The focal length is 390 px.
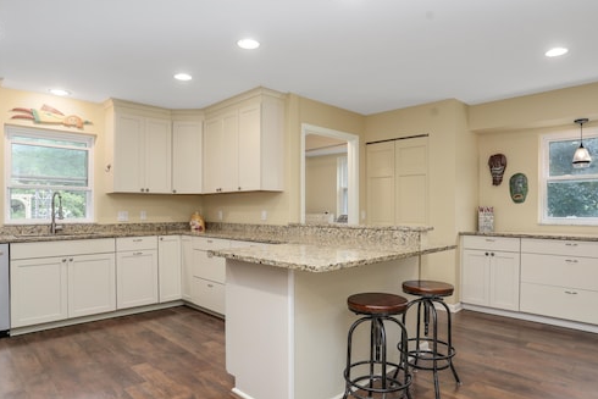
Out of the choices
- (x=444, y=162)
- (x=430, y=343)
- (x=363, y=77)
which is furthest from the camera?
(x=444, y=162)

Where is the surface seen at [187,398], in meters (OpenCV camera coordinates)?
(-0.69, 1.23, 2.40)

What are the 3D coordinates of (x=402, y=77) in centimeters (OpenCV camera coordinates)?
(100, -117, 380)

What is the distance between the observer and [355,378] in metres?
2.36

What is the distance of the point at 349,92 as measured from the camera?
428 cm

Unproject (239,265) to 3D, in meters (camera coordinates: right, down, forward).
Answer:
(-0.37, 0.42, 2.45)

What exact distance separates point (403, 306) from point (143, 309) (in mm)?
3392

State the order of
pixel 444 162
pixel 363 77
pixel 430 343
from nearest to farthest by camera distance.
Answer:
pixel 430 343, pixel 363 77, pixel 444 162

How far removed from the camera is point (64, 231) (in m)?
4.41

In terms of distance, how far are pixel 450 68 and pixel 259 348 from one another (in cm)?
289

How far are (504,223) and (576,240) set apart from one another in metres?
1.00

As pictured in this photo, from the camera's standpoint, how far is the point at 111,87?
13.6 ft

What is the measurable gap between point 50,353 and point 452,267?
3984mm

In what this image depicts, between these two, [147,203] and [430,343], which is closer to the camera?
[430,343]

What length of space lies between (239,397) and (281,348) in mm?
534

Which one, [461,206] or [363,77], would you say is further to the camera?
[461,206]

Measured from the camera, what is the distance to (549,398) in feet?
7.74

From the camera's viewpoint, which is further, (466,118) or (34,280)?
(466,118)

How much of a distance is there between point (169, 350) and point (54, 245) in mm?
1622

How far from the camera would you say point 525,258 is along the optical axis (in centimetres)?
406

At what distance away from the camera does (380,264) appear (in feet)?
9.04

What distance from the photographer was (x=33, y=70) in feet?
12.0

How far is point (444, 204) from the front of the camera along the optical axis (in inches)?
175
